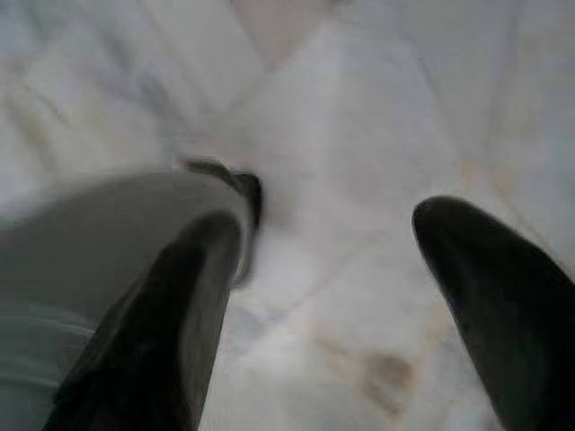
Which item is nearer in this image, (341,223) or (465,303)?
(465,303)

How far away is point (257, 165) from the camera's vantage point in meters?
0.604

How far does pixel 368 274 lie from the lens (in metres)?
0.626

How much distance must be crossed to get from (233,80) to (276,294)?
36.6cm

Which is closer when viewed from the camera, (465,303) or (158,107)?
(465,303)

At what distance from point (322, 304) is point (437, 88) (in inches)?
16.07

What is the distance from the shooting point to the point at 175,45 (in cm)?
58.3

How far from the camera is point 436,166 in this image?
603 mm

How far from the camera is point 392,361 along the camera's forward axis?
0.644 metres

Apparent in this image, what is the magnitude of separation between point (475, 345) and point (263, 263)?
1.822 feet

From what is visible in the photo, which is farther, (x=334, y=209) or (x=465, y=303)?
(x=334, y=209)

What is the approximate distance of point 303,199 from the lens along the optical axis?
2.002 ft

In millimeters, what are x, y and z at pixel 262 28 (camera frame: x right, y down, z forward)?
(-39, -294, 578)

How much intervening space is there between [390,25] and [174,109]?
0.372 m

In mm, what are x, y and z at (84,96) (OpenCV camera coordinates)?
(-334, -191, 596)

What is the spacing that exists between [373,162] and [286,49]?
9.06 inches

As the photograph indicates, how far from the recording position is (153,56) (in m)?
0.585

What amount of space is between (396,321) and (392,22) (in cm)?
49.5

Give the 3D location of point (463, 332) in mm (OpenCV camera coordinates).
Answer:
(40, 28, 84)

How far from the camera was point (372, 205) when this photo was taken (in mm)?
610

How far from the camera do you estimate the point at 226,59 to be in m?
0.585
